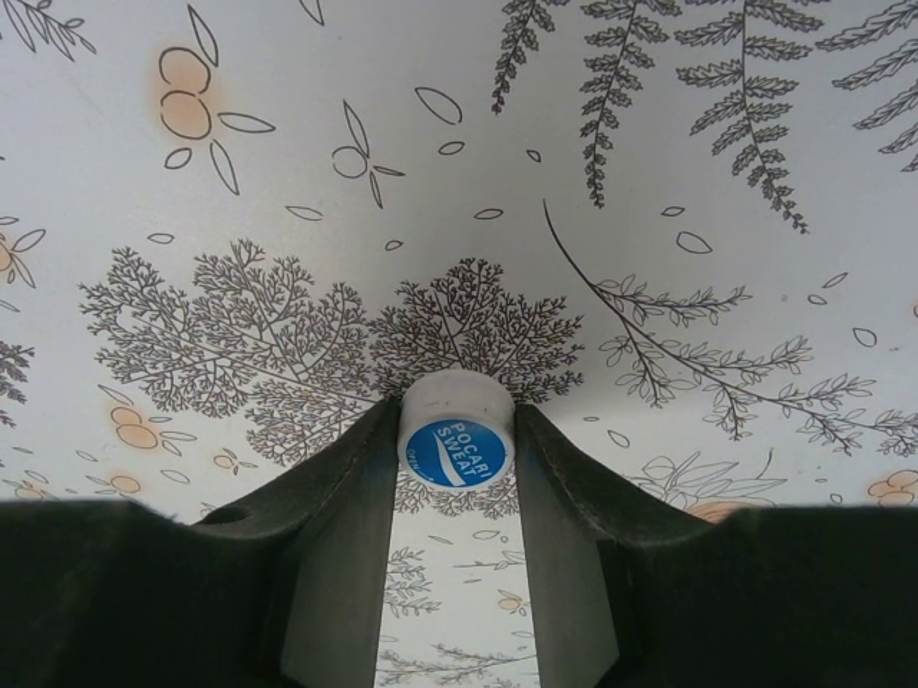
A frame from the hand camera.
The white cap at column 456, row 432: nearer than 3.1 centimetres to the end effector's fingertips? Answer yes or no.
yes
